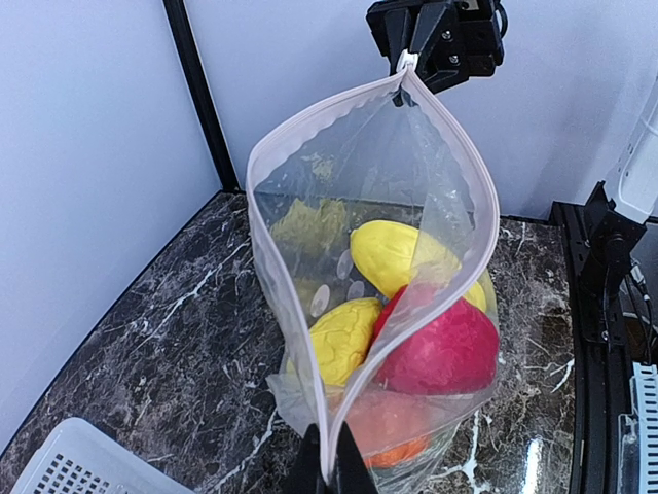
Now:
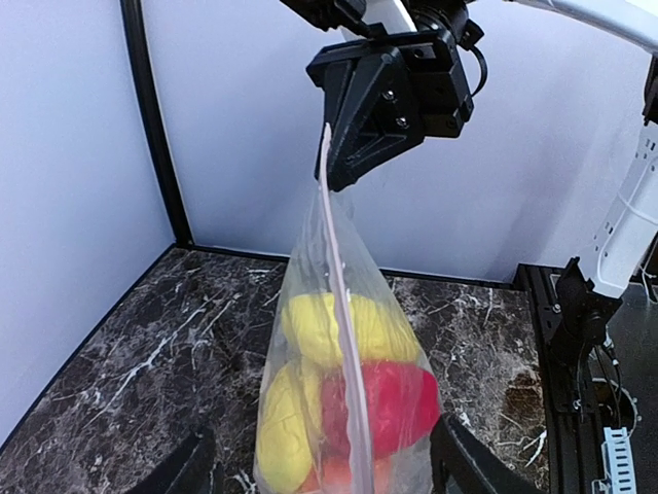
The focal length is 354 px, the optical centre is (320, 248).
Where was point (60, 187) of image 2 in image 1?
[110, 138]
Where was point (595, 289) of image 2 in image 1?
[617, 209]
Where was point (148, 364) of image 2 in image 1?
[194, 294]
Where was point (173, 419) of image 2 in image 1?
[214, 340]
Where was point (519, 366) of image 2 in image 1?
[549, 295]
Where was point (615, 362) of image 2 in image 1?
[646, 297]
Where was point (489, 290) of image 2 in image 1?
[523, 224]
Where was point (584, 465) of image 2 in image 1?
[611, 398]
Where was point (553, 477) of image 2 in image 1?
[579, 406]
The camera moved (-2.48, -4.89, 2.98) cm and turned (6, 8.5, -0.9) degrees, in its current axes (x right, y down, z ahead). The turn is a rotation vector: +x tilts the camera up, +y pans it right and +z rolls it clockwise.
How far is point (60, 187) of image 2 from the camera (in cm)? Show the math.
Match in image 1: (110, 138)
Lens distortion: too large to triangulate
Estimated depth ~ 46.0 cm
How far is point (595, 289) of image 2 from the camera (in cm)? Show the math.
Match in image 1: (617, 209)
Lens distortion: too large to triangulate
Estimated depth ~ 30.8 cm
